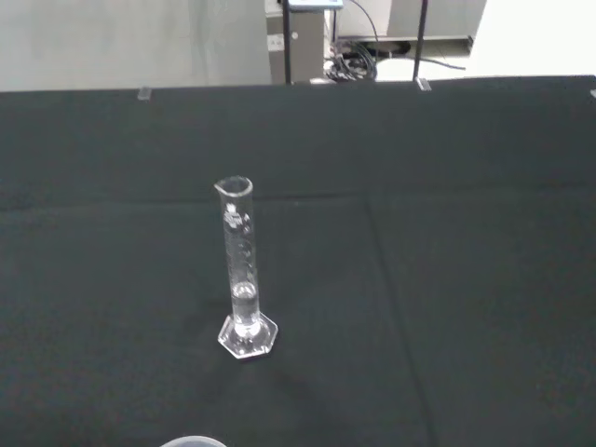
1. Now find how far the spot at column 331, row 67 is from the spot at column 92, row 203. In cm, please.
201.9 cm
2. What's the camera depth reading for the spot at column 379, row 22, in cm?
270.2 cm
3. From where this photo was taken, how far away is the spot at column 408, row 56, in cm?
278.4 cm
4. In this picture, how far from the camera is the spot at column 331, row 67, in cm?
261.3 cm
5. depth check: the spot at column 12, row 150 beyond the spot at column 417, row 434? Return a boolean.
true
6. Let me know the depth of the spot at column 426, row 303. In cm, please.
63.3 cm
